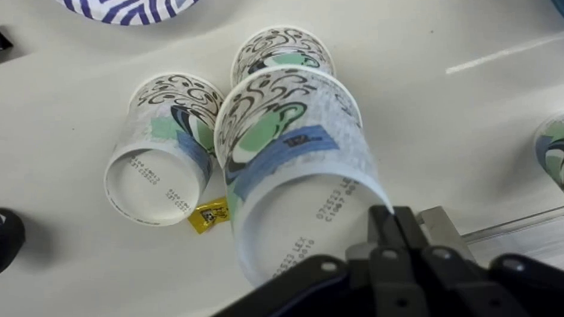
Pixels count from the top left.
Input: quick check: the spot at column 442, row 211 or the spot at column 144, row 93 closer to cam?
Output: spot at column 144, row 93
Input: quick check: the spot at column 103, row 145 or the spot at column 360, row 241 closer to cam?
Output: spot at column 360, row 241
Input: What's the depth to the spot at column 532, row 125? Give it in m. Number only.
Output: 0.405
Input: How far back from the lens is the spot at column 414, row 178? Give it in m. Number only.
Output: 0.428
